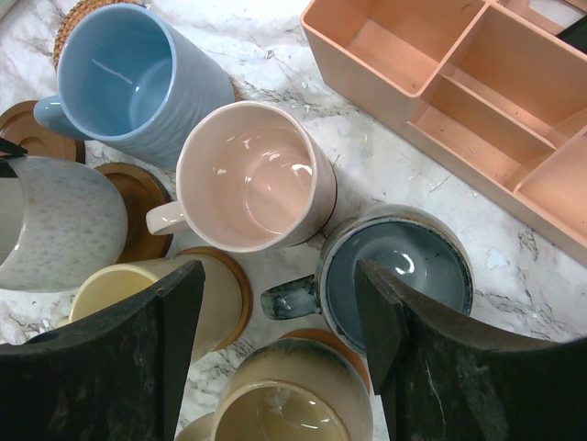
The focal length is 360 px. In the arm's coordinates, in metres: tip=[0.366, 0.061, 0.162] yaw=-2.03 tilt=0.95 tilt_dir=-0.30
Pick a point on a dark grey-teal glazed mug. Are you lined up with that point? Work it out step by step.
Dark grey-teal glazed mug: pixel (402, 238)
Where the gripper would land, going straight down: (324, 253)
Offset right in the image ≈ 0.060 m
Offset up in the image ≈ 0.012 m
Image right, in the arm's axes = (cos(yaw), sin(yaw)) = (cos(-2.03), sin(-2.03)) = (-0.443, -0.896)
Image up, in the arm's axes = (-sin(yaw), cos(yaw)) = (0.896, -0.443)
Move = offset right × image right + offset up × image up = 0.060 × (-0.443, -0.896) + 0.012 × (0.896, -0.443) = (-0.016, -0.059) m
Goal = tip + move = (0.366, 0.061) + (-0.016, -0.059) = (0.350, 0.002) m
Distance to move = √((-0.016)² + (-0.059)²) = 0.061 m
Lined up (within 0.02 m)? 0.061 ≥ 0.02, so no
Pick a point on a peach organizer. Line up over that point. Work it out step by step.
Peach organizer: pixel (471, 78)
Where the gripper would land, going straight down: (324, 253)
Offset right in the image ≈ 0.111 m
Offset up in the image ≈ 0.127 m
Image right, in the arm's axes = (cos(yaw), sin(yaw)) = (cos(-2.03), sin(-2.03)) = (-0.443, -0.896)
Image up, in the arm's axes = (-sin(yaw), cos(yaw)) = (0.896, -0.443)
Move = offset right × image right + offset up × image up = 0.111 × (-0.443, -0.896) + 0.127 × (0.896, -0.443) = (0.065, -0.156) m
Goal = tip + move = (0.366, 0.061) + (0.065, -0.156) = (0.431, -0.095) m
Distance to move = √(0.065² + (-0.156)²) = 0.169 m
Already lined up (within 0.02 m)? 0.169 ≥ 0.02, so no
